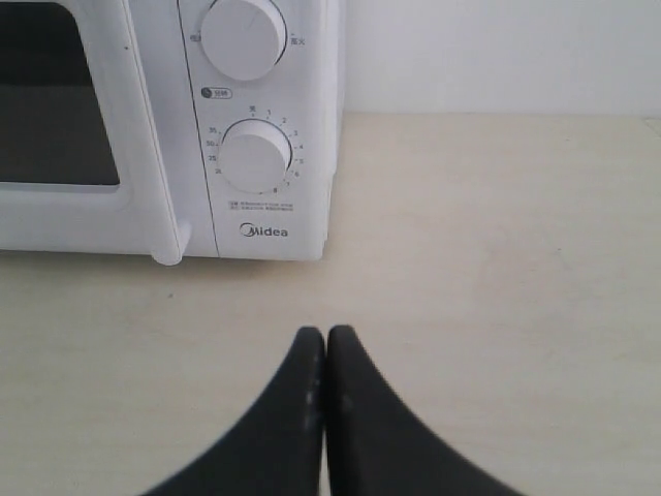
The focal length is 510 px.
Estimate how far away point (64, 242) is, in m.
0.397
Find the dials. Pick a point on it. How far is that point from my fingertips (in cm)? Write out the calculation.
Where the fingertips would meet: at (326, 362), depth: about 12.0 cm
Dials: at (255, 156), depth: about 32.4 cm
Forward = object depth - fingertip depth = 32.4 - 12.0 = 20.4 cm
Right of the fingertips: about -4.6 cm
Down from the fingertips: about -7.7 cm
Straight-line distance = sqrt(forward^2 + right^2 + down^2) = sqrt(20.4^2 + (-4.6)^2 + (-7.7)^2) = 22.3 cm
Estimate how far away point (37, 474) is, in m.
0.279
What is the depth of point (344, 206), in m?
0.498
